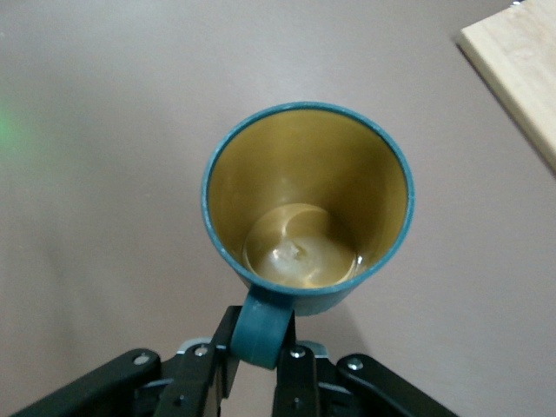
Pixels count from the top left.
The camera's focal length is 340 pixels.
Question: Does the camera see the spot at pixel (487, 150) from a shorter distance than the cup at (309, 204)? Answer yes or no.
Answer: no

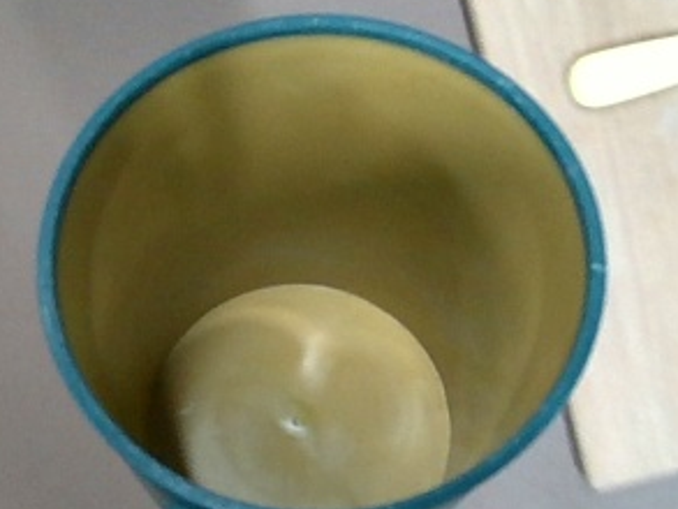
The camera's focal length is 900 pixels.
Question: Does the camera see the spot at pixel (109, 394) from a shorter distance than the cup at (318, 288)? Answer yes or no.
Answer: yes

